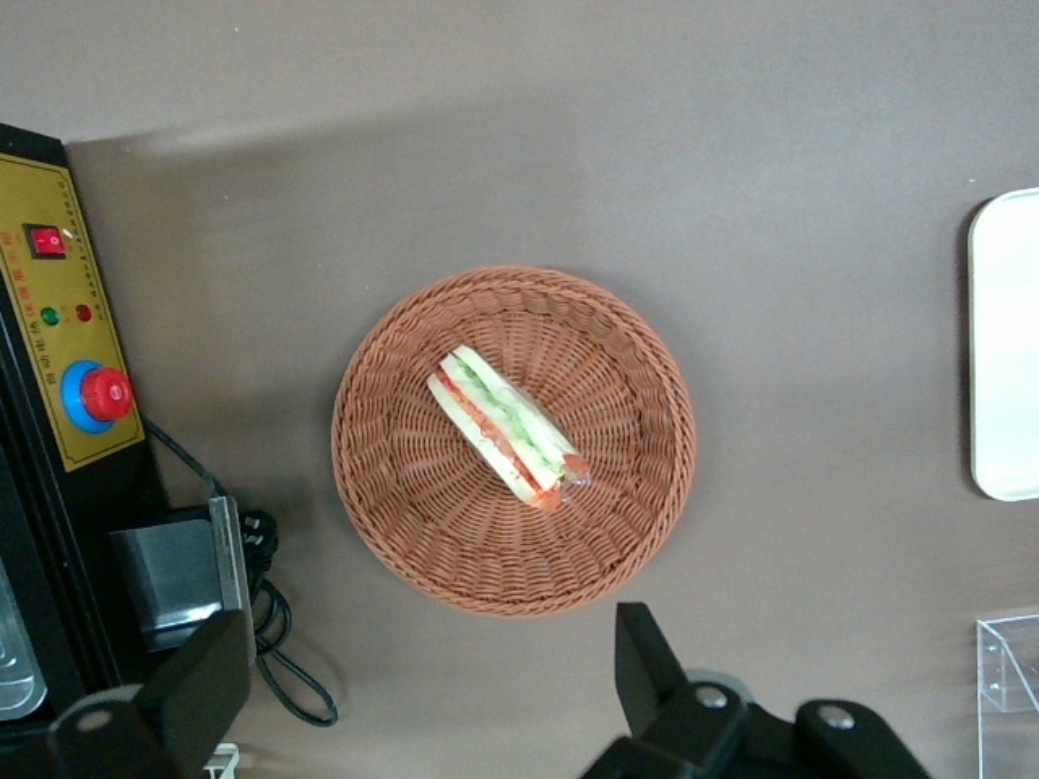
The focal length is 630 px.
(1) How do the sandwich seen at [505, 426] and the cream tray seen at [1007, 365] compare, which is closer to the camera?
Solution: The sandwich is closest.
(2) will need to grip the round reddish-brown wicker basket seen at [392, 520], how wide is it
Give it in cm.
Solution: About 29.3 cm across.
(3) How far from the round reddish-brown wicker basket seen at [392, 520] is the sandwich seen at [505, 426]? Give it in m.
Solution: roughly 0.155 m
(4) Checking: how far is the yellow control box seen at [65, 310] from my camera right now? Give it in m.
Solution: Depth: 0.484 m.
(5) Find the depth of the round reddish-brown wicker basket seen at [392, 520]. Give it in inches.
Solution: 21.5 in or so.
